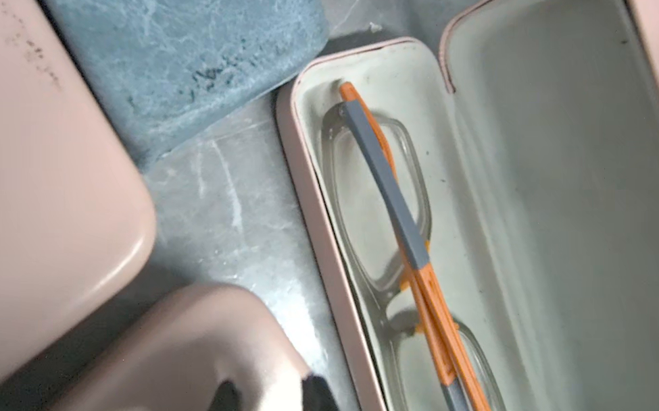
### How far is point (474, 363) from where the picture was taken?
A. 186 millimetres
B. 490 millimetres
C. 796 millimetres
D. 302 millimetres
A

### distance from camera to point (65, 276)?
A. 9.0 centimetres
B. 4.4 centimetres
A

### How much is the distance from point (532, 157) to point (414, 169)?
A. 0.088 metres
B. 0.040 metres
B

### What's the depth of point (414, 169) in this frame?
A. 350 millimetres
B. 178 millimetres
B

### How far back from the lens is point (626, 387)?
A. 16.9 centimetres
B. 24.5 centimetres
A

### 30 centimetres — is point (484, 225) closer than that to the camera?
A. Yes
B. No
A

